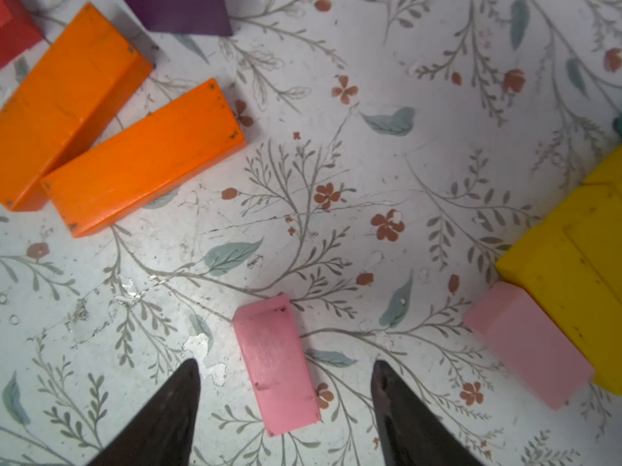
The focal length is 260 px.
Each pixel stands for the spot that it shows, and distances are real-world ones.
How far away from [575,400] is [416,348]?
103 mm

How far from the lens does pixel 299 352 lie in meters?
0.129

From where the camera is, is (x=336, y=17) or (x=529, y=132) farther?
(x=529, y=132)

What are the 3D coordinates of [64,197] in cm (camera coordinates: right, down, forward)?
(-11.1, -1.5, 10.6)

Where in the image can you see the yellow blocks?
(602, 258)

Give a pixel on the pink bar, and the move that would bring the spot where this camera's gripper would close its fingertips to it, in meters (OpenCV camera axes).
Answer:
(276,362), offset (-0.008, 0.010, 0.032)

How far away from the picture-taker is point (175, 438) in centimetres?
7.8

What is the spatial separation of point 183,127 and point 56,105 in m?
0.055

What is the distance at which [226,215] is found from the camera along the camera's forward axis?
0.131 meters

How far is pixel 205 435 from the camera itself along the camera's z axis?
142 mm

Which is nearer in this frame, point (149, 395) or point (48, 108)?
point (48, 108)

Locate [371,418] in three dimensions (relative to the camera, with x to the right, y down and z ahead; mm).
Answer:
(34, 99, 155)

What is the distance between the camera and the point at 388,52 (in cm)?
13.4

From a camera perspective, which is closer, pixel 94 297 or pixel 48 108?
pixel 48 108

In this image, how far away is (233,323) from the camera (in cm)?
12.3

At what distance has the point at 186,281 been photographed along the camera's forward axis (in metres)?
0.132

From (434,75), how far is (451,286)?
105mm

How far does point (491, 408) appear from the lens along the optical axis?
0.540 ft

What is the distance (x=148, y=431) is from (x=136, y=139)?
0.341 feet
